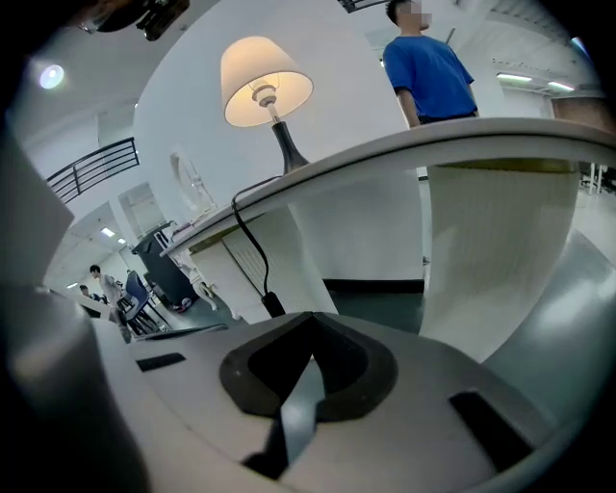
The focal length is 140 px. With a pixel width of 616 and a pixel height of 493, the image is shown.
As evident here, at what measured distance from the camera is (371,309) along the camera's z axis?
0.762 meters

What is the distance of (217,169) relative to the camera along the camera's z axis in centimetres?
89.5

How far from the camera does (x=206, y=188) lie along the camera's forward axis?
1.076 meters

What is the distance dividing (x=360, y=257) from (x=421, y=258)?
319 mm

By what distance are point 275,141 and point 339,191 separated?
0.398 metres

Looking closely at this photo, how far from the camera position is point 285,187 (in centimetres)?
14.6

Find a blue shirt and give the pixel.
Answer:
[432, 72]

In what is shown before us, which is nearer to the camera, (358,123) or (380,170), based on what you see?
(380,170)

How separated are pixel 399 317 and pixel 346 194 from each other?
681 millimetres

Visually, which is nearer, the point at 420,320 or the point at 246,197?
the point at 246,197

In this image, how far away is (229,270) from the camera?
14.88 inches

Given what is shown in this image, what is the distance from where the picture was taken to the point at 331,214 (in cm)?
72.5

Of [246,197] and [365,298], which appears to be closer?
[246,197]

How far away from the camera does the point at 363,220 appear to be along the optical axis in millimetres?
664

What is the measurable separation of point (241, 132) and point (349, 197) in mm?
703

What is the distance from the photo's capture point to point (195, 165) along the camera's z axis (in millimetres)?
980

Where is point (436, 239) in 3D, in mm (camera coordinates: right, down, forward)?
(255, -8, 244)

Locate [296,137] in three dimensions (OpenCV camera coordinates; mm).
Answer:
(-65, -476, 569)
